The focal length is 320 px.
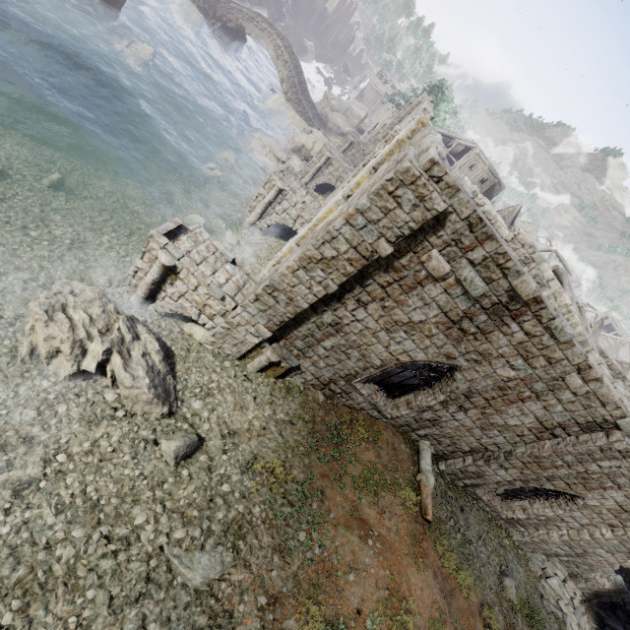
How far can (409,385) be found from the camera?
1311cm

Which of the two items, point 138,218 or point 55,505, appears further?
point 138,218

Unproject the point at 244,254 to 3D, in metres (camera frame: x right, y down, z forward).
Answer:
(-3.69, -3.17, 16.50)

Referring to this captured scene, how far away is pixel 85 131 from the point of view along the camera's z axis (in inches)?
611

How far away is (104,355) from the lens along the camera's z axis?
332 inches

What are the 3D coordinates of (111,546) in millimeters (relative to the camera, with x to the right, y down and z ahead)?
(-4305, 4910, 6672)

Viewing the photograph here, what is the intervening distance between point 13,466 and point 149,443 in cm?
262

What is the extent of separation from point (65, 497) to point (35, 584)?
145 cm

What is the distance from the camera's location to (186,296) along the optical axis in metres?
10.5

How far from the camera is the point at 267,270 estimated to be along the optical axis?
575 inches

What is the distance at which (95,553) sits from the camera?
653 centimetres

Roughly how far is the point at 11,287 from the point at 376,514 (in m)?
12.4

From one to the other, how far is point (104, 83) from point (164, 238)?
54.6ft

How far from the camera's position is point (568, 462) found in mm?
9875

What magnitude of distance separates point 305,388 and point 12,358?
838cm

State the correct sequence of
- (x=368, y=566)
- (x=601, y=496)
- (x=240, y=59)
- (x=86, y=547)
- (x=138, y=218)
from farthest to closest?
(x=240, y=59), (x=138, y=218), (x=601, y=496), (x=368, y=566), (x=86, y=547)

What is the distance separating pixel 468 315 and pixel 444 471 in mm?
7132

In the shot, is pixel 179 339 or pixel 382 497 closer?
pixel 382 497

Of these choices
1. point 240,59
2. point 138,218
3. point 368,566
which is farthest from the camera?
point 240,59

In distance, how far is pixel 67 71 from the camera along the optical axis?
17.1m

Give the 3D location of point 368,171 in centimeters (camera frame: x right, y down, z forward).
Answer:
(189, -503, 1107)

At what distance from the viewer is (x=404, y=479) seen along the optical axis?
10.0 metres

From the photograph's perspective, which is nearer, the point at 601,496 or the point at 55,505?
the point at 55,505
